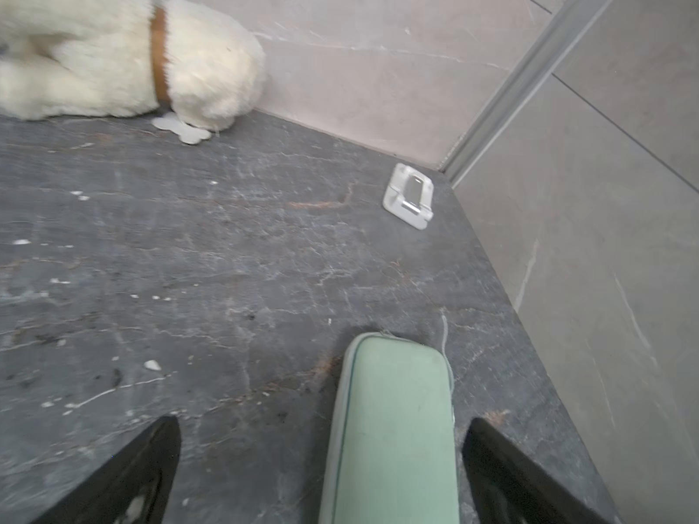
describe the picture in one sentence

A gripper is over a pale green zip case on a dark marbled surface, with a small white plastic item in the corner and a cream plush toy by the tiled wall.

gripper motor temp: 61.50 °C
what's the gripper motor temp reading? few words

61.50 °C

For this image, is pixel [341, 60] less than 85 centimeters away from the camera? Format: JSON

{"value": true}

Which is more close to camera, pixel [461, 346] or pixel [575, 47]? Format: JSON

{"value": "pixel [461, 346]"}

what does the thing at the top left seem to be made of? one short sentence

It looks like soft plush fabric.

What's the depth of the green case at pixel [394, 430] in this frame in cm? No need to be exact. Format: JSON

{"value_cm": 19}

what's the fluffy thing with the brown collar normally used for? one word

Play

